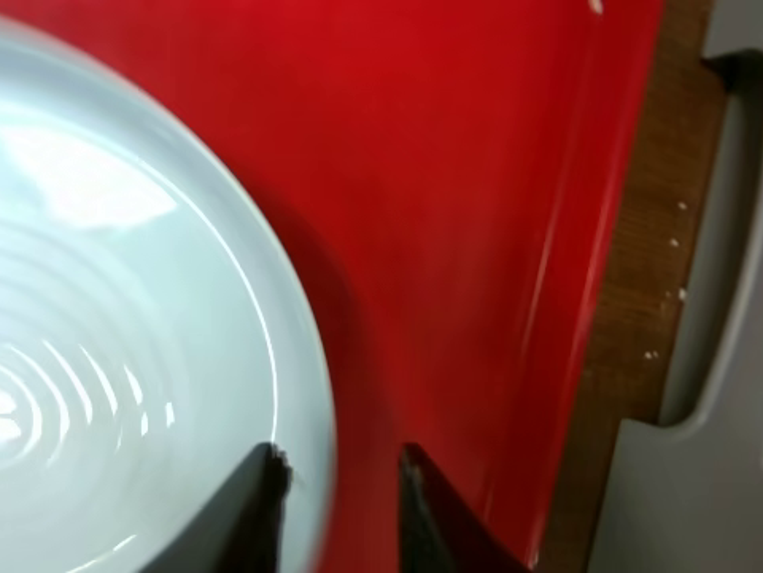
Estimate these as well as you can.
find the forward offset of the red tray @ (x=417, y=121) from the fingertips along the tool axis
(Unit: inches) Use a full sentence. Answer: The approach depth from the fingertips to the red tray @ (x=417, y=121) is about 5 in.
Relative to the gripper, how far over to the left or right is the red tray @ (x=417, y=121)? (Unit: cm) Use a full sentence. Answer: Taken left-right from the claw, the red tray @ (x=417, y=121) is located 3 cm right.
